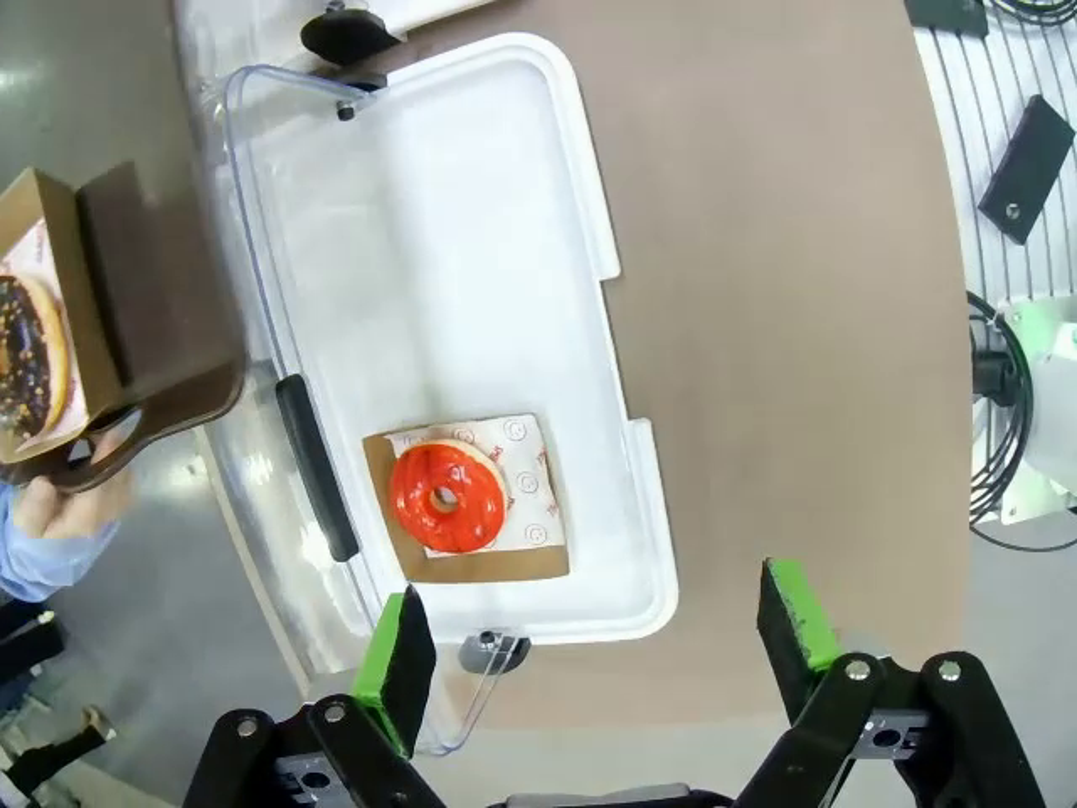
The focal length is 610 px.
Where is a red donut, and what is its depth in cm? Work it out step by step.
Position in the image: (446, 489)
Edge pixels: (391, 496), (505, 496)
Span in pixels = 505 - 391 = 114 px
Actual span ≈ 8.5 cm
Distance from the camera = focal length · actual span / span in pixels = 610 · 8.5 / 114 = 45.5 cm
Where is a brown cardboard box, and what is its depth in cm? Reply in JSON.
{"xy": [544, 563], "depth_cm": 45.1}
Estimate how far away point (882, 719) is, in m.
0.080
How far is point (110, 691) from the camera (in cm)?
177.6
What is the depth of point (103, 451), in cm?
24.8
